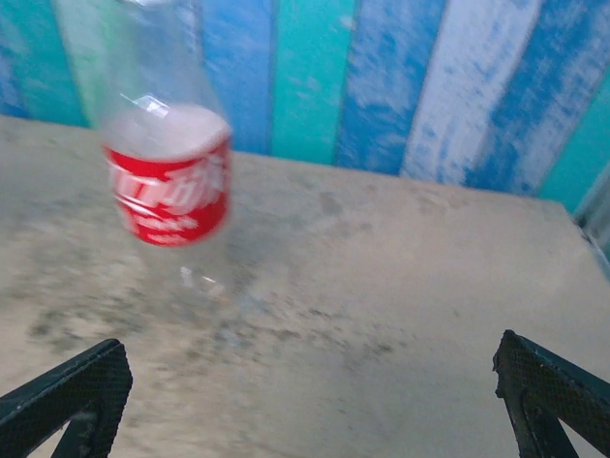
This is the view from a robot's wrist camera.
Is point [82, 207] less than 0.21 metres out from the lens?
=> No.
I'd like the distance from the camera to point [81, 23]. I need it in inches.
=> Point [81, 23] sits about 19.1 inches away.
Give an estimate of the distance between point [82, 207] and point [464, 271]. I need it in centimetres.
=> Around 42.2 centimetres, point to point.
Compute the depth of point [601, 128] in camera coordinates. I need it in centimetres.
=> Its depth is about 45.6 centimetres.
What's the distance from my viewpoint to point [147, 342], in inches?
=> Depth: 12.0 inches.
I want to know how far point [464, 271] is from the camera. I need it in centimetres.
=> Around 39.7 centimetres.
